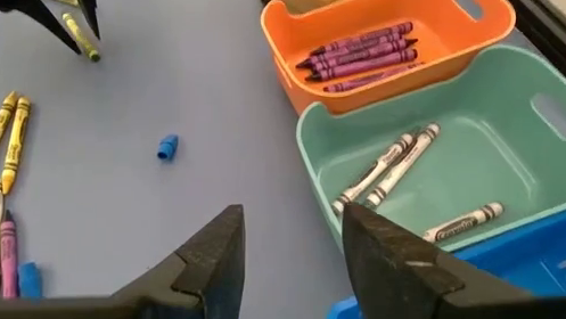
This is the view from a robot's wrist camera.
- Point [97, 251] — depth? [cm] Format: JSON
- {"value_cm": 24}
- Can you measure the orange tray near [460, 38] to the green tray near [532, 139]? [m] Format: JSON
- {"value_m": 0.10}
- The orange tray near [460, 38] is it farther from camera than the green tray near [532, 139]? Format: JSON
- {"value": true}
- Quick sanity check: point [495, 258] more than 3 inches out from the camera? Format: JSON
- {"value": true}
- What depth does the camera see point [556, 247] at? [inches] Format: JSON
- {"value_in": 8}
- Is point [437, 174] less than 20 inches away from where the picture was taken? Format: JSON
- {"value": true}
